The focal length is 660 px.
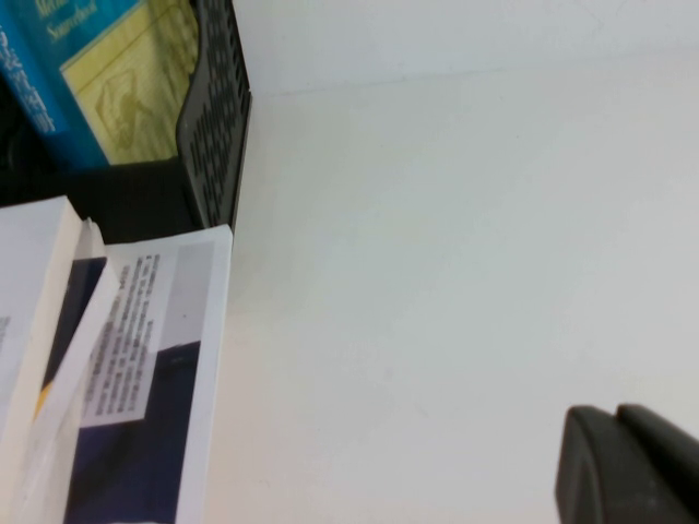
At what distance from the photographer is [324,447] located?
0.303 m

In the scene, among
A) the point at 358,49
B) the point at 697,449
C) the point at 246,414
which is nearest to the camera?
the point at 697,449

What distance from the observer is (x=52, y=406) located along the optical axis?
0.797 feet

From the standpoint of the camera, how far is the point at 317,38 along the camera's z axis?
0.549 m

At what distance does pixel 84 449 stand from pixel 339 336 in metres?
0.141

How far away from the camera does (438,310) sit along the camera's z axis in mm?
362

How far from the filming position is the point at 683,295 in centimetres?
35.3

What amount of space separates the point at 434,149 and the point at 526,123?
76mm

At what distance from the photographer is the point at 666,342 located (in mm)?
331

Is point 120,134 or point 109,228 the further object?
point 120,134

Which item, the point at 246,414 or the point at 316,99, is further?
the point at 316,99

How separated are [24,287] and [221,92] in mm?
222

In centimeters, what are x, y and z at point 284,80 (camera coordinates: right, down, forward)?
(-5.4, -16.9, 57.2)

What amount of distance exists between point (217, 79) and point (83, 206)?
0.463 feet

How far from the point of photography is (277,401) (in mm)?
325

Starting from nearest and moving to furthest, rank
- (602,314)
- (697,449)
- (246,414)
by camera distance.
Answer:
(697,449), (246,414), (602,314)

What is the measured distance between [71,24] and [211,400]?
8.44 inches

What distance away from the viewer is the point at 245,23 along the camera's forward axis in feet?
1.764

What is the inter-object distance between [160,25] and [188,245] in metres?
0.192

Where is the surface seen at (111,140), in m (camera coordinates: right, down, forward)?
(-0.134, -0.078, 0.380)

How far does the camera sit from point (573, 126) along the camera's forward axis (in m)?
0.492

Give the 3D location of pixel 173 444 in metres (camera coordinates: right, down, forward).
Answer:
(-0.067, 0.065, 0.255)

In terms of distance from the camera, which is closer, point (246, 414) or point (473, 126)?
point (246, 414)
